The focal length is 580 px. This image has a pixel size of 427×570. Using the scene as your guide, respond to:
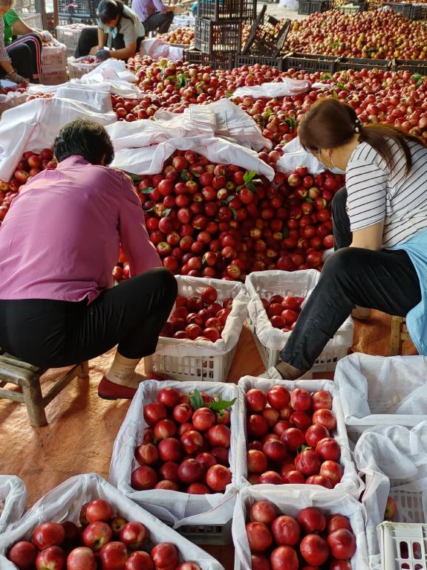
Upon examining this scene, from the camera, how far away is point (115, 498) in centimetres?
179

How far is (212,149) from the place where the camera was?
11.7 ft

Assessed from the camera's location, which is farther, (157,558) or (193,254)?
(193,254)

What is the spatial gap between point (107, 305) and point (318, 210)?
1768 mm

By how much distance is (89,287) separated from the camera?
2.26 meters

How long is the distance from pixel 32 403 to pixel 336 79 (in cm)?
447

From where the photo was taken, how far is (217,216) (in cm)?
348

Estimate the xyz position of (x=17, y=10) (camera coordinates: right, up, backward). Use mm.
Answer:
(-3265, 4560, -9867)

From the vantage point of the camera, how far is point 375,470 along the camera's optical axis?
184 centimetres

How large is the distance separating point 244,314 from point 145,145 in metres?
1.46

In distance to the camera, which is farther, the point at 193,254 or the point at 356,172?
the point at 193,254

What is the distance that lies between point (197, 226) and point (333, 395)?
1495mm

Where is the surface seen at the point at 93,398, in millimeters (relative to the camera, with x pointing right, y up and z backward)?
(-553, -523, -2656)

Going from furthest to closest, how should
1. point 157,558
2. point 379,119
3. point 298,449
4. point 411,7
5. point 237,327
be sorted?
point 411,7
point 379,119
point 237,327
point 298,449
point 157,558

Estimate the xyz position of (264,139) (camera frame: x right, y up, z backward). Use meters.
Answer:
(0.34, 0.97, -3.90)

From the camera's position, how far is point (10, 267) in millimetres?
2215

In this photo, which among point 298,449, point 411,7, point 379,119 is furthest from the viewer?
point 411,7

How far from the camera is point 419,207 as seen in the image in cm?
248

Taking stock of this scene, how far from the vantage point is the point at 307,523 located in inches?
67.7

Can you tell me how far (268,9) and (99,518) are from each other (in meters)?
17.6

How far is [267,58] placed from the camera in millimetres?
6539

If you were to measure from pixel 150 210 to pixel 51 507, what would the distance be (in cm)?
210

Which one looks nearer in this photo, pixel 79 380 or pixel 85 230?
pixel 85 230
